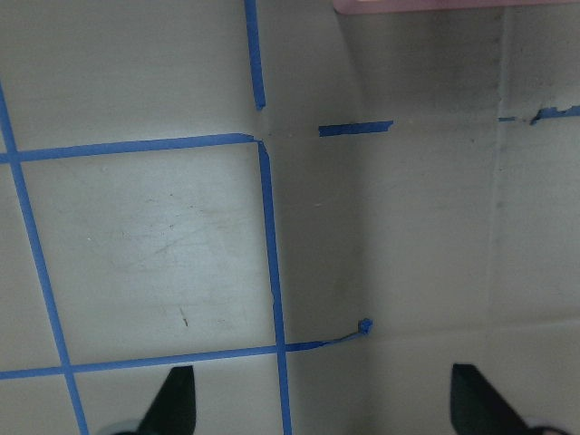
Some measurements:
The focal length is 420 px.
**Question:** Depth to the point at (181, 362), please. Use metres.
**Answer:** 0.485

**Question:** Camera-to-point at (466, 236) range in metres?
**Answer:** 0.461

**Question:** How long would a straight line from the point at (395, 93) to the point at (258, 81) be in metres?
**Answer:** 0.135

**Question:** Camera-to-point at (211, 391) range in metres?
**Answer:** 0.497

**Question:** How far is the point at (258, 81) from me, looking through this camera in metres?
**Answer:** 0.404

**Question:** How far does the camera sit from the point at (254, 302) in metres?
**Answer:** 0.469

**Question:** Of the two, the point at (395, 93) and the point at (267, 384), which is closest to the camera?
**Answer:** point at (395, 93)

